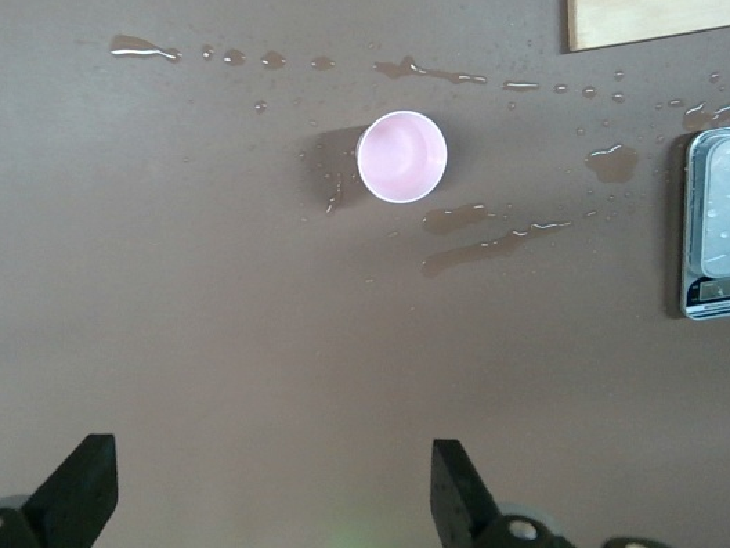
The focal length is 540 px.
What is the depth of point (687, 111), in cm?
53.8
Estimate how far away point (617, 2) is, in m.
0.493
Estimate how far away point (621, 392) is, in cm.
62.4
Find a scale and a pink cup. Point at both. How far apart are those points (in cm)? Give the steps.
Scale: pixel (714, 240), depth ≈ 53.7 cm
Pink cup: pixel (401, 150), depth ≈ 51.7 cm
Difference across the image ≈ 33.2 cm
Depth difference = 53.7 - 51.7 = 2.0 cm
Straight-line distance = √(difference across the image² + depth difference²) = √(33.2² + 2.0²) = 33.3 cm
